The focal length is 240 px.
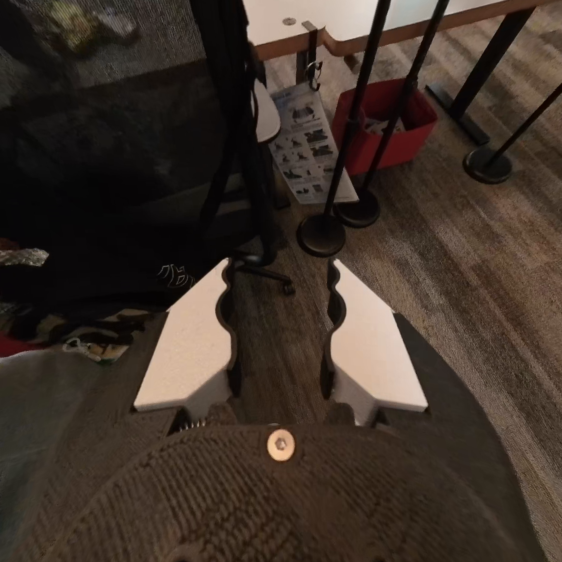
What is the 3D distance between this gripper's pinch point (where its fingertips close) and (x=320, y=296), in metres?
0.950

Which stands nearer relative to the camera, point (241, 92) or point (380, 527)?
point (380, 527)

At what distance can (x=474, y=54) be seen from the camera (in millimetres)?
1676

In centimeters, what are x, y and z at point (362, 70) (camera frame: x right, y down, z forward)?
(18.7, -48.2, 53.9)

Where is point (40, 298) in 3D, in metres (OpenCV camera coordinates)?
(-0.218, 0.016, 0.214)

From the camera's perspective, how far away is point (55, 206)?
283 millimetres

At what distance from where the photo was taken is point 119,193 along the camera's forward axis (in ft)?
1.259

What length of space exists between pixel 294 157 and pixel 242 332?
2.408 feet

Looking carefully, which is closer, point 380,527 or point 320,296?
point 380,527

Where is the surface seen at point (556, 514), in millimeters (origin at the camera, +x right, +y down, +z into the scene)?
(927, 787, 794)

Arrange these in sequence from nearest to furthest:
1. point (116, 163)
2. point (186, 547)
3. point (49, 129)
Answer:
point (186, 547)
point (49, 129)
point (116, 163)

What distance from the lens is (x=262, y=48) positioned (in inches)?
21.48

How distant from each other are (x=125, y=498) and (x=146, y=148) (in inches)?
15.86

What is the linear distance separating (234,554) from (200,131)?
380 mm

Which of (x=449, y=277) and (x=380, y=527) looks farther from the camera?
(x=449, y=277)

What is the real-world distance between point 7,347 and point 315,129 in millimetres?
1108

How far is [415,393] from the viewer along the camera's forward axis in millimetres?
64

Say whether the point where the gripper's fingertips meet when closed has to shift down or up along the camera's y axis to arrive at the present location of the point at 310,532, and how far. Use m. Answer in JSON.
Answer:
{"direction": "down", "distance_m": 0.056}

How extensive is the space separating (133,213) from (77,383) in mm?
281

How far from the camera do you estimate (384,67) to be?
5.386 ft

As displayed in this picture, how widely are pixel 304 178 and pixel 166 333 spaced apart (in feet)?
3.179

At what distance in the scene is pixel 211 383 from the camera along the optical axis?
0.066 m

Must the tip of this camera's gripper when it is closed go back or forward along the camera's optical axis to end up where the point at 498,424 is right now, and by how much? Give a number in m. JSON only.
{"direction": "forward", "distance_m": 0.735}

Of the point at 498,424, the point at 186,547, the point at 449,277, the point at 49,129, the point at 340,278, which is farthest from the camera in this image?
the point at 449,277

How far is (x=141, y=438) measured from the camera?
5.4 cm

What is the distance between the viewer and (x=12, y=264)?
0.189 m

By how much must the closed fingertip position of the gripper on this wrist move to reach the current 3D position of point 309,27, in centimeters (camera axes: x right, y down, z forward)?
(6.6, -58.0, 40.2)
